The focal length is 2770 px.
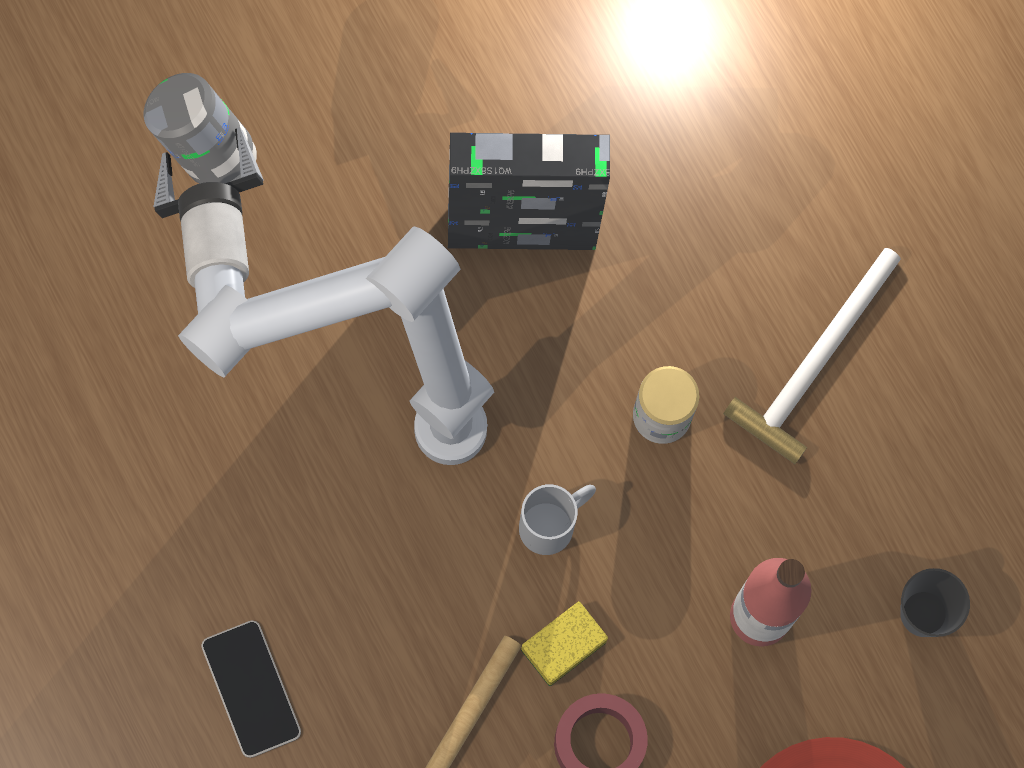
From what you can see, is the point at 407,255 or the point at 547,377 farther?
the point at 547,377

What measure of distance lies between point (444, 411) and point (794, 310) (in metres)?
0.53

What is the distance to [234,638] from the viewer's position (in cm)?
339.1

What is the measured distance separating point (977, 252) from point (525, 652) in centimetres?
78.3

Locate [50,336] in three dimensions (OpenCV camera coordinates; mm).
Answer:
(-581, -60, 3486)

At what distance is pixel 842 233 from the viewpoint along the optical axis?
11.653ft

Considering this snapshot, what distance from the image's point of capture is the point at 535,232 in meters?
3.46

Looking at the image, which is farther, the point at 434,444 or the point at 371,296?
the point at 434,444

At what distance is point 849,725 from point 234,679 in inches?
29.73

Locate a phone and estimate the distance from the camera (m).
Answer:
(251, 689), 3.376 m

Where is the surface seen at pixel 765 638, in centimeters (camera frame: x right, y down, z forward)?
(30.7, 30.9, 335.6)

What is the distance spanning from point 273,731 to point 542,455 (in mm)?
479

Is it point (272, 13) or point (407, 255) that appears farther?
point (272, 13)

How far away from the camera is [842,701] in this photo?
3402 millimetres

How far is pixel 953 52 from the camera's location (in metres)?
3.62

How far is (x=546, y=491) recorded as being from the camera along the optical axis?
3.38 meters

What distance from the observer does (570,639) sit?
3.38 metres

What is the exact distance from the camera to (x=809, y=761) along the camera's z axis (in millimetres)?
3371
